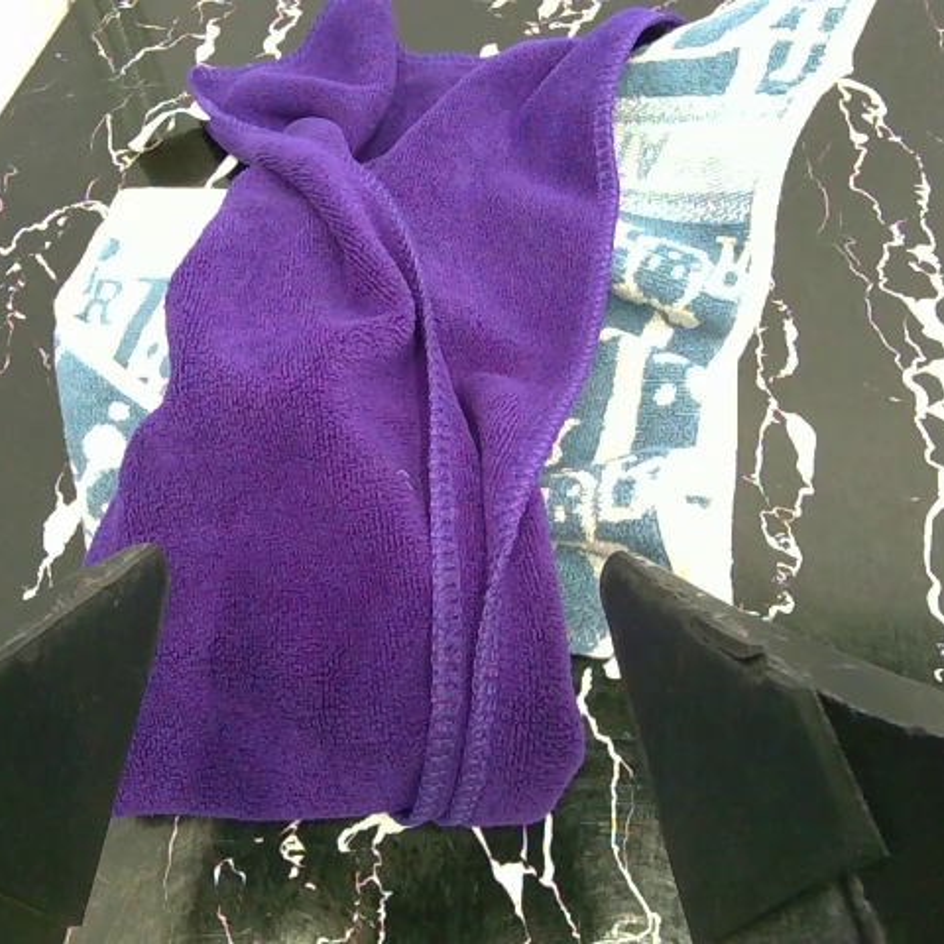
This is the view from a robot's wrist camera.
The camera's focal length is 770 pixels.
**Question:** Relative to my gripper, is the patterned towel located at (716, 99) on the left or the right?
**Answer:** The side of the gripper that the patterned towel located at (716, 99) is on is the right.

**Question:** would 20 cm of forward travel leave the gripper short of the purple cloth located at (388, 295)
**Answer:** no

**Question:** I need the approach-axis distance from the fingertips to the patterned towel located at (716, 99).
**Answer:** Counting only the direction the gripper points, the patterned towel located at (716, 99) is ahead of the jaw tips by 17.8 cm.

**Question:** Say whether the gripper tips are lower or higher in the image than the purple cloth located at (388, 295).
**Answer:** In the image, the gripper tips appear lower than the purple cloth located at (388, 295).

